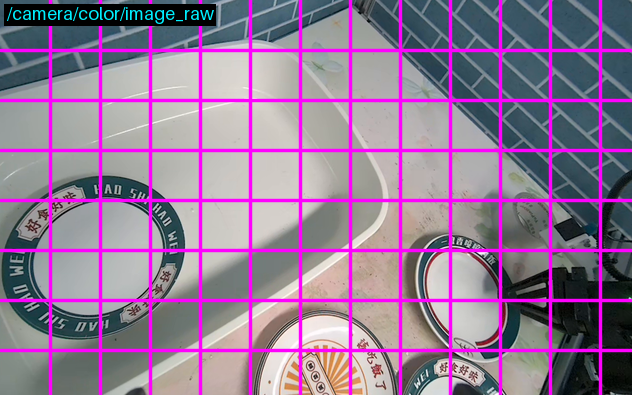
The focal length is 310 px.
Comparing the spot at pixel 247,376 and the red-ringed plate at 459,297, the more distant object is the red-ringed plate at 459,297.
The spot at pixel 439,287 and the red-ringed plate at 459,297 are 3.8cm apart.
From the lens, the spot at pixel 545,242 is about 47.5cm away.
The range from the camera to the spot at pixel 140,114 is 42.2cm.
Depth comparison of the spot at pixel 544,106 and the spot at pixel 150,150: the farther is the spot at pixel 544,106.
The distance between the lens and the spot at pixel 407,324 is 43.9cm.
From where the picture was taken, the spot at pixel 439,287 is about 48.2cm away.
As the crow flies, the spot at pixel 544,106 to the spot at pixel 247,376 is 72.7cm.
